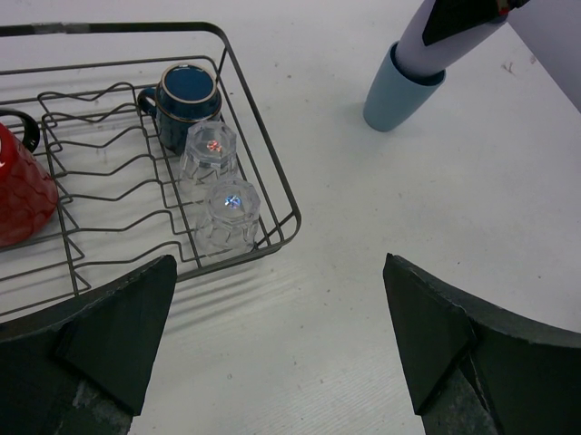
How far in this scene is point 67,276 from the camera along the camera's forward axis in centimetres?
33.2

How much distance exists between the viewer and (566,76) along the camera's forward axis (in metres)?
0.706

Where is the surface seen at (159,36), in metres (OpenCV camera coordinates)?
(-0.188, -0.252, 0.481)

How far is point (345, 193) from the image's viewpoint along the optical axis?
44.9 cm

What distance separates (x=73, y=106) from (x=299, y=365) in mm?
385

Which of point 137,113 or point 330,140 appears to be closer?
point 137,113

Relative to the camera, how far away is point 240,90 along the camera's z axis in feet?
1.563

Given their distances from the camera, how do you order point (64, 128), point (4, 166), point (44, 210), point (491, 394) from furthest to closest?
point (64, 128), point (44, 210), point (4, 166), point (491, 394)

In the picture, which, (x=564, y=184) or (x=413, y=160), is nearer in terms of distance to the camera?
(x=413, y=160)

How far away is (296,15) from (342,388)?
1.801 ft

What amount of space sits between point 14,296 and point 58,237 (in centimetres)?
6.3

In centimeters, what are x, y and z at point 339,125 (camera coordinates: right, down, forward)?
(6.1, -13.2, 49.3)

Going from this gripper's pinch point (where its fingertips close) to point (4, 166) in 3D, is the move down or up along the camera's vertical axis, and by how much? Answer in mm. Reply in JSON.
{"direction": "up", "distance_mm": 64}

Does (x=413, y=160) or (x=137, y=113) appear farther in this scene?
(x=413, y=160)

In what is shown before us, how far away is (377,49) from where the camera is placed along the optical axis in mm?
587

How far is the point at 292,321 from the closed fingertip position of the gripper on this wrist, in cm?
23.4

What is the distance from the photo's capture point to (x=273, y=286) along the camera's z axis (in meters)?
0.377

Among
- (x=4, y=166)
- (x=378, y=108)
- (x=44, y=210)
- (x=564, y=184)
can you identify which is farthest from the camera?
(x=564, y=184)

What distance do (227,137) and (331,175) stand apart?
169 millimetres

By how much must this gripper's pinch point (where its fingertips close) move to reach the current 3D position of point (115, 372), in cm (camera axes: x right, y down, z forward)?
(-4.3, 1.9, -4.8)

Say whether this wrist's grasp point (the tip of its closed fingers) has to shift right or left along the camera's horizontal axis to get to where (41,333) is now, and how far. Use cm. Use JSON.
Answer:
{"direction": "left", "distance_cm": 4.6}

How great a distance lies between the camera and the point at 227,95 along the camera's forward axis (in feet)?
1.467

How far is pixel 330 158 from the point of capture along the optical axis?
1.531ft

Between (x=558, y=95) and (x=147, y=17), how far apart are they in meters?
0.736

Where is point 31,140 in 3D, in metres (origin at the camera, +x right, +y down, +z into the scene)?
(-0.265, -0.080, 0.350)

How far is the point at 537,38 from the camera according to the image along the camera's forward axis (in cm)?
73.3

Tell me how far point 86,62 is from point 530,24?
0.843 meters
